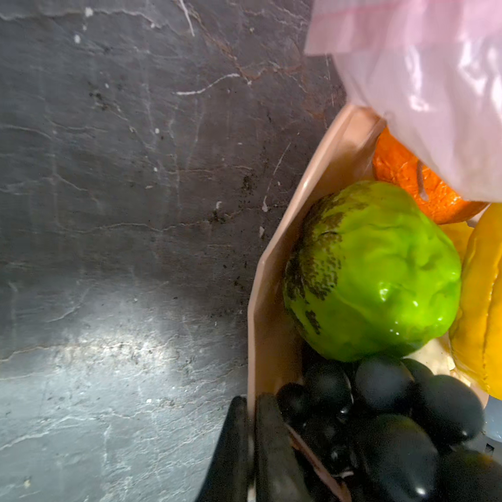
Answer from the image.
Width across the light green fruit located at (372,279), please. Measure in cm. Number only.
6.1
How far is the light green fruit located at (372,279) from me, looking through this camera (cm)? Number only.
9.7
